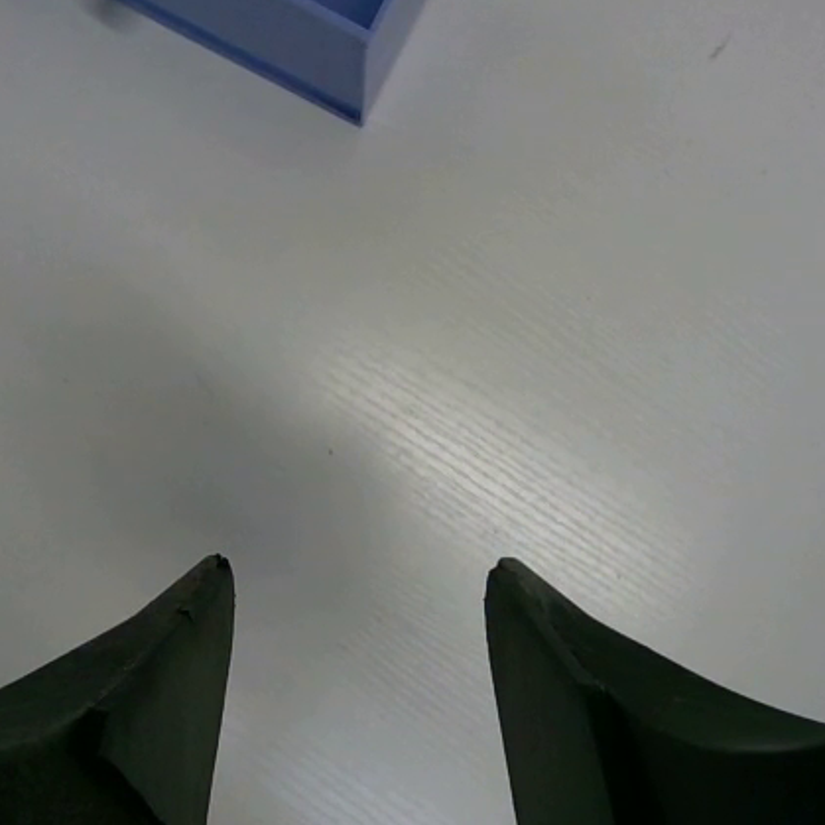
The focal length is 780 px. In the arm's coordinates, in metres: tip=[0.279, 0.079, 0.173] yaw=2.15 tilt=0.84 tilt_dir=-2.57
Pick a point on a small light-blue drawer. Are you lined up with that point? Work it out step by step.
Small light-blue drawer: at (323, 38)
Going straight down, the gripper lands at: (360, 505)
Gap right in the image ≈ -0.013 m
Gap up in the image ≈ 0.171 m
Image right, in the arm's axes = (cos(yaw), sin(yaw)) = (cos(2.15), sin(2.15)) = (-0.547, 0.837)
Image up, in the arm's axes = (-sin(yaw), cos(yaw)) = (-0.837, -0.547)
Move = gap right × image right + gap up × image up = -0.013 × (-0.547, 0.837) + 0.171 × (-0.837, -0.547) = (-0.136, -0.104) m
Target = tip + move = (0.279, 0.079) + (-0.136, -0.104) = (0.143, -0.025) m
Length of the move = √((-0.136)² + (-0.104)²) = 0.171 m
Lined up (within 0.02 m)? 0.171 ≥ 0.02, so no
